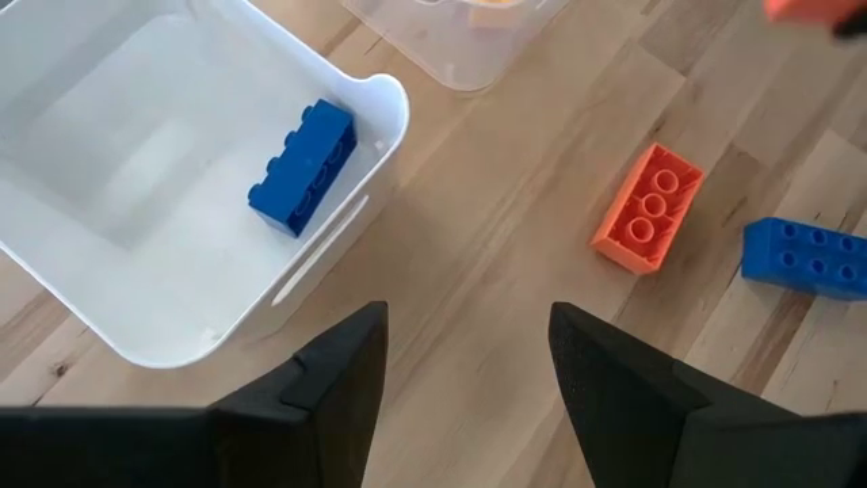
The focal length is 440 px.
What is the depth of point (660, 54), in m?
0.28
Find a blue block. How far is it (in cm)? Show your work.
Pixel: (302, 166)
Endpoints: (270, 218), (343, 109)
Apparent size = √((343 - 270)² + (218 - 109)²) = 131 px
True size ≈ 6.5 cm
Depth = focal length · true size / apparent size = 440 · 6.5 / 131 = 21.8 cm
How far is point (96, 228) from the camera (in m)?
0.23
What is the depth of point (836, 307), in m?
0.25
